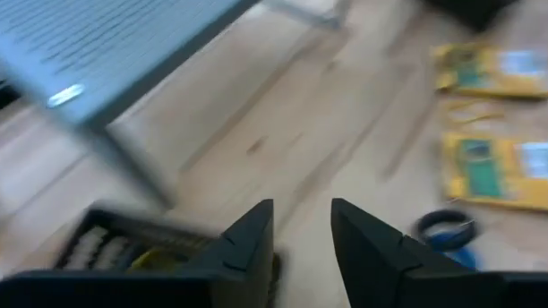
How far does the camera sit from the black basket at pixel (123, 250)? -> 22.6 cm
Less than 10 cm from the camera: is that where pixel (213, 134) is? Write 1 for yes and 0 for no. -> 0
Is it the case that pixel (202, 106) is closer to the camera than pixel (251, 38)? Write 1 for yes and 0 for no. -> 1
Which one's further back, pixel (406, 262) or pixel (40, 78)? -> pixel (40, 78)
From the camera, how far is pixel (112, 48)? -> 18.0 cm
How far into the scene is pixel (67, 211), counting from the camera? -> 27.3 cm
